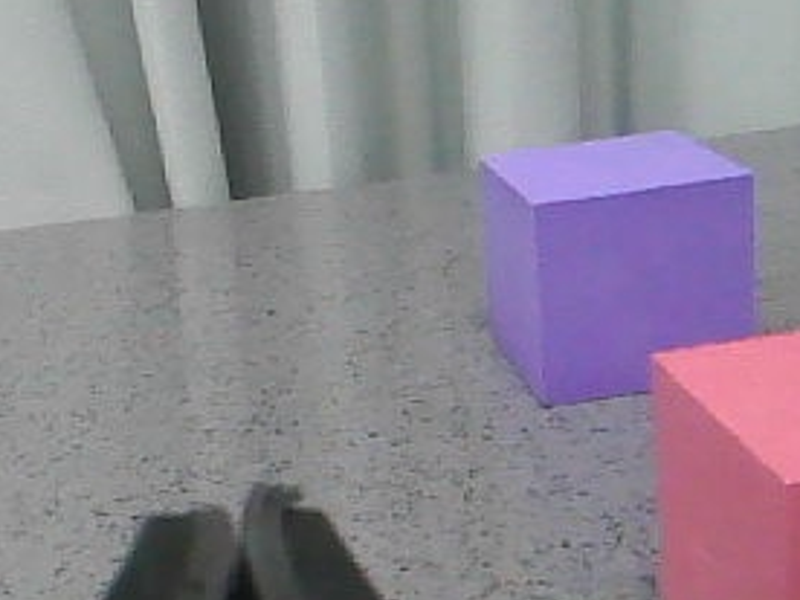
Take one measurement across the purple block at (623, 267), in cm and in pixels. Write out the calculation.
Actual span: about 7.6 cm
Endpoints: (608, 141), (639, 391)
Span in the image = sqrt((639 - 608)^2 + (391 - 141)^2) = 252 px
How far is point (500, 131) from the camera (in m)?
0.662
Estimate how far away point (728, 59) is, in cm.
65.5
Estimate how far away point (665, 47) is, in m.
0.669
